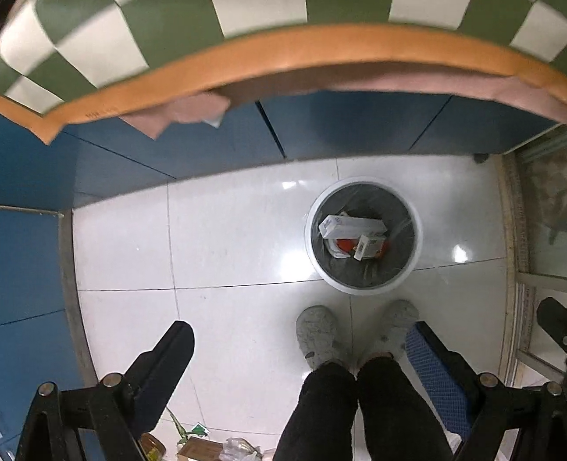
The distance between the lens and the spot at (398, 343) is 69.7 cm.
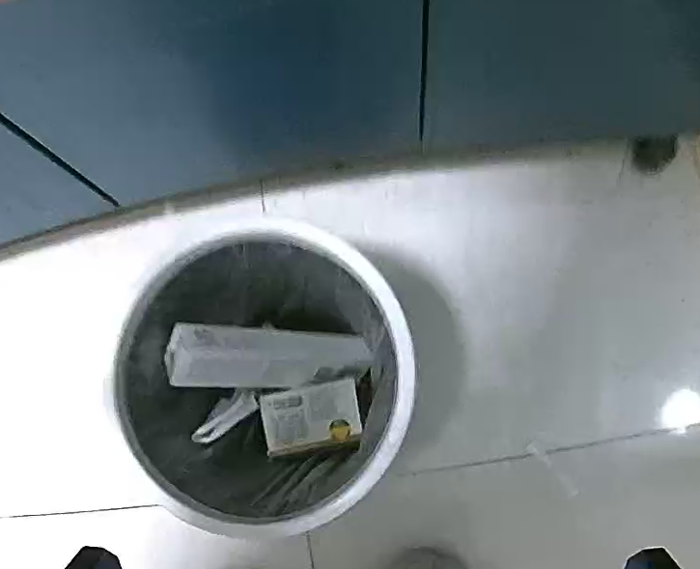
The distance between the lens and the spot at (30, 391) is 72.7 cm.
